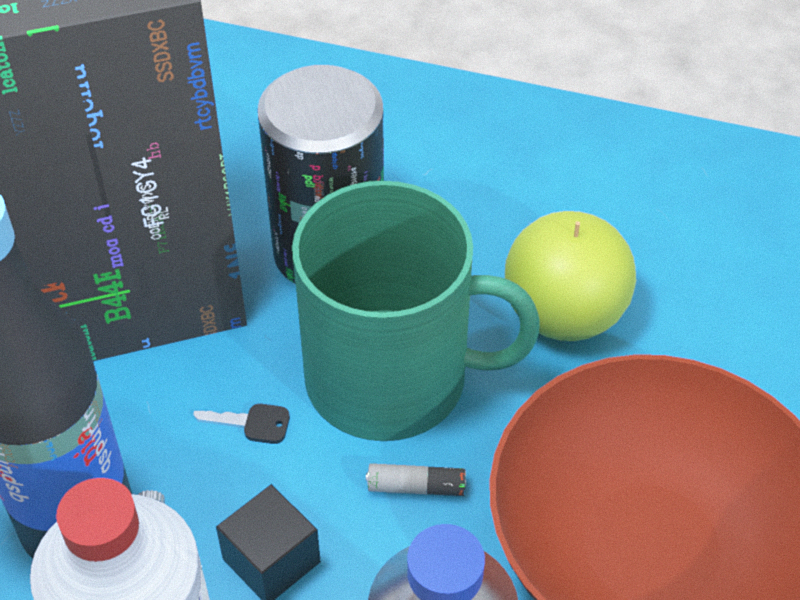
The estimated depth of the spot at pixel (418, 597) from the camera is 53cm.
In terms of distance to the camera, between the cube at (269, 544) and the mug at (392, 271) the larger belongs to the mug.
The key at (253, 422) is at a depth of 73cm.
